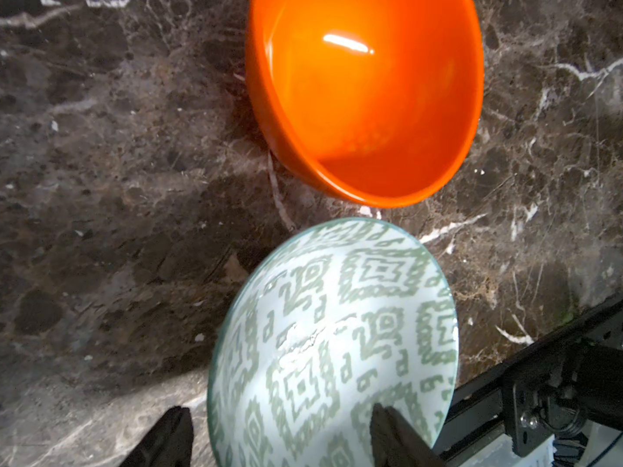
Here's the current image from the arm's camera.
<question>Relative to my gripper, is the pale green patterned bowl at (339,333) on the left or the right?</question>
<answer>right</answer>
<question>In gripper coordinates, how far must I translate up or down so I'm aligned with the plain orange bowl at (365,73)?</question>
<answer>9.8 centimeters up</answer>
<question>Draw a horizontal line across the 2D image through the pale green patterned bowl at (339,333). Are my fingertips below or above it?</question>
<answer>below</answer>
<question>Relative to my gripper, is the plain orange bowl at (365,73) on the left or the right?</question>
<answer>right</answer>
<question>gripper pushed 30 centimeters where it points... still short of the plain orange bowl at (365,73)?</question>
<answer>no</answer>
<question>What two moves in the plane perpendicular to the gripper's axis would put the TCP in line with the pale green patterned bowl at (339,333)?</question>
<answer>3.3 centimeters to the right, then 2.4 centimeters down</answer>
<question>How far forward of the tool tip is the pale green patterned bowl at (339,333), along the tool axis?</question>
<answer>approximately 6.7 centimeters</answer>
